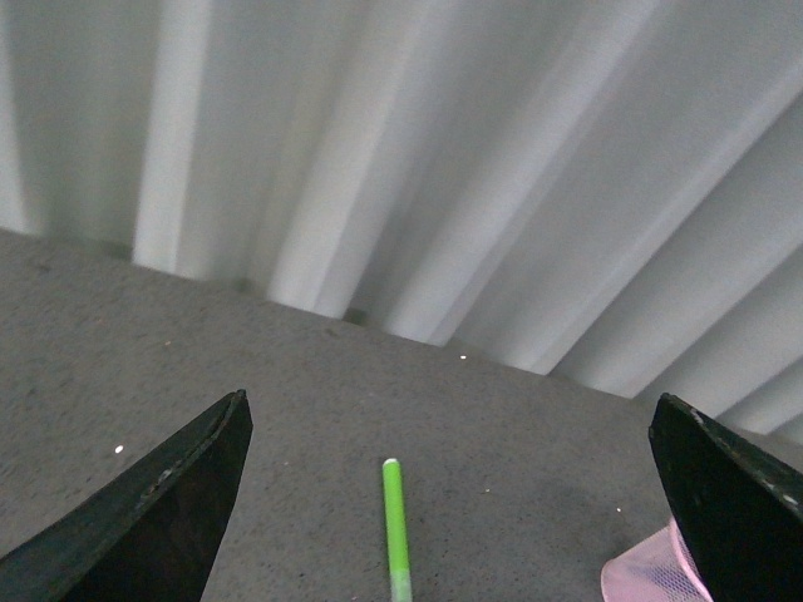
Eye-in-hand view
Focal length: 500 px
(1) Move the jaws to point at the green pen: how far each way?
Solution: 0.7 inches to the left, 11.0 inches down.
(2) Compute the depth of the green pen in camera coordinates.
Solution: 17.6 inches.
